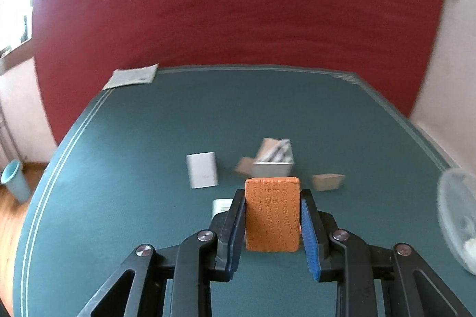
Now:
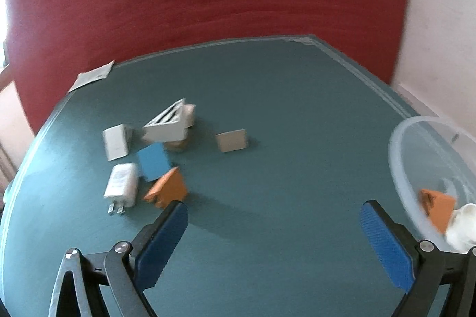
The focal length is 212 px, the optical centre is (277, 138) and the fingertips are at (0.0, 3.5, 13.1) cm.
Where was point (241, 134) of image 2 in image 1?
[339, 178]
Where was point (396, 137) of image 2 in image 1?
[441, 187]
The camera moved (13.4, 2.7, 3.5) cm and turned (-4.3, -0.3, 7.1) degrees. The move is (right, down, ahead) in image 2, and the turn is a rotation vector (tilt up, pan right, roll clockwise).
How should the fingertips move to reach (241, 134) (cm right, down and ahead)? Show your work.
Match in image 1: (339, 178)
Lens distortion: small
Without the rotation = (339, 178) rotated by (4.3, 0.3, -7.1) degrees = (343, 154)
Disparity in x = 343 - 241 = 102 px
Pixels from centre = 343 - 277 = 66 px
Depth = (focal length × move right - pixels from centre × move ahead) / disparity = (212 × 13.4 - 66 × 3.5) / 102 = (2840.8 - 231) / 102 = 2609.8 / 102 = 25.6 cm
Right of the camera = (x - centre x) × depth / focal length = (241 - 277) × 25.6 / 212 = -4.3 cm
Down from the camera = (y - centre y) × depth / focal length = (134 - 138) × 25.6 / 212 = -0.5 cm
From the fingertips = (right, down, depth) - fingertips = (-4.3, -0.5, 25.6) - (0.0, 3.5, 13.1) = (-4.3, -4.0, 12.5) cm
If I closed now, would that point be between the fingertips? no
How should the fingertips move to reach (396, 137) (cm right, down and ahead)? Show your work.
Match in image 1: (441, 187)
Lens distortion: too large to triangulate
Estimated depth ≈ 23.1 cm
Right of the camera ≈ 14.5 cm
Down from the camera ≈ -0.1 cm
From the fingertips = (right, down, depth) - fingertips = (14.5, -0.1, 23.1) - (0.0, 3.5, 13.1) = (14.5, -3.6, 10.0) cm
If I closed now, would that point be between the fingertips? no
